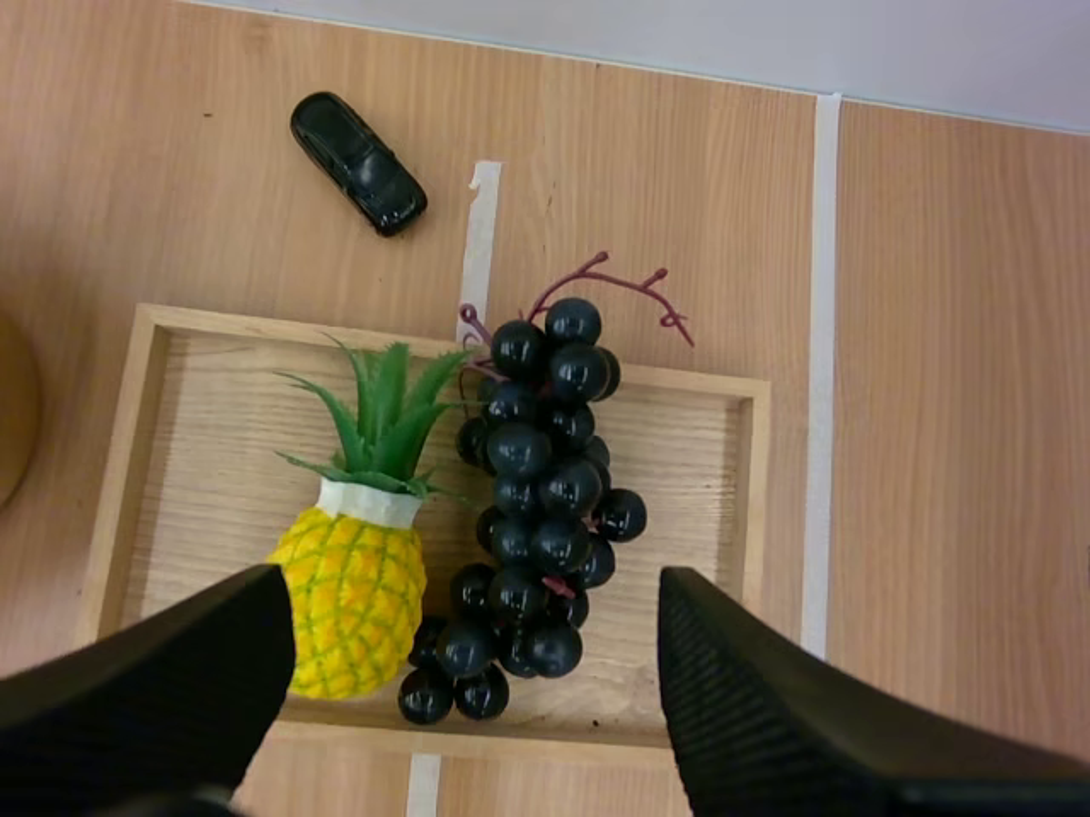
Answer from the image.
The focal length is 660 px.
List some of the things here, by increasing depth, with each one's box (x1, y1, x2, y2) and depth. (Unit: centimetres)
yellow toy pineapple: [269, 344, 465, 700]; 21.8 cm
black grape bunch: [399, 252, 693, 725]; 22.6 cm
round wooden object: [0, 313, 41, 507]; 26.3 cm
wooden tray: [78, 305, 770, 764]; 26.8 cm
black toy car: [291, 92, 427, 237]; 28.0 cm

